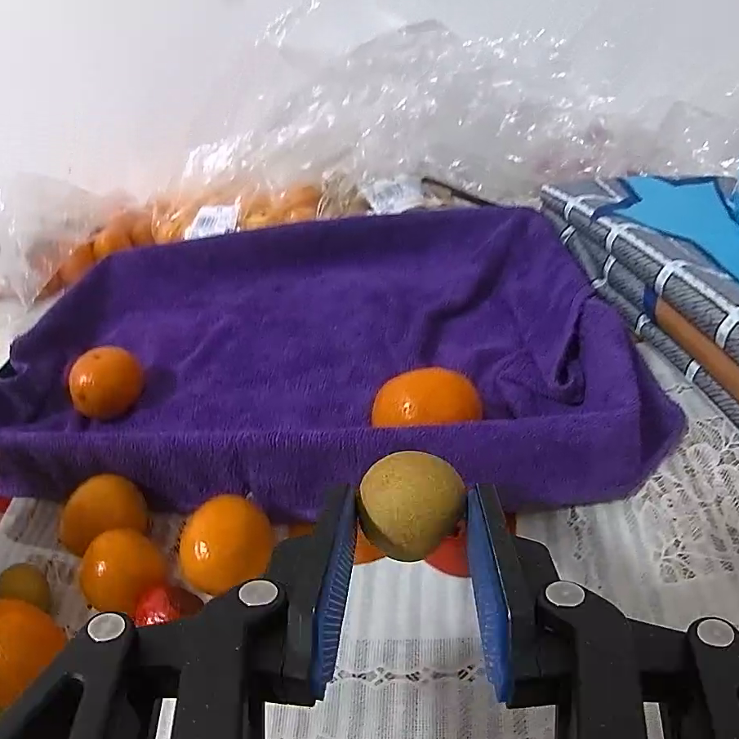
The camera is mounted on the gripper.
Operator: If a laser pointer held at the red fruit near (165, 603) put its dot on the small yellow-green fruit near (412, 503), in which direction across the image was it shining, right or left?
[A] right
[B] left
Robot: [A] right
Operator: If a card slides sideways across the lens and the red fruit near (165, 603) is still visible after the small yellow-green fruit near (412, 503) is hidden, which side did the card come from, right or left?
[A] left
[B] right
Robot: [B] right
